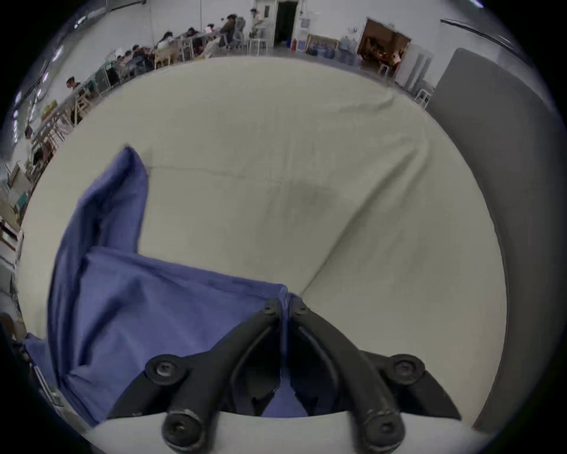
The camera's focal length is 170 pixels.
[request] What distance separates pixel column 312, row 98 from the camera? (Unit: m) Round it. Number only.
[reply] 0.32
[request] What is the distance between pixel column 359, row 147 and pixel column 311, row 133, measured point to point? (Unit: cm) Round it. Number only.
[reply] 9
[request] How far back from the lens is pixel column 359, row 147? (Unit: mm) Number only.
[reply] 260
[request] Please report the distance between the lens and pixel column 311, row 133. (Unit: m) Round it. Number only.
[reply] 0.27
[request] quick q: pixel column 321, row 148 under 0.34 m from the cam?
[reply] Yes
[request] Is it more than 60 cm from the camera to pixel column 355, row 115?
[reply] No
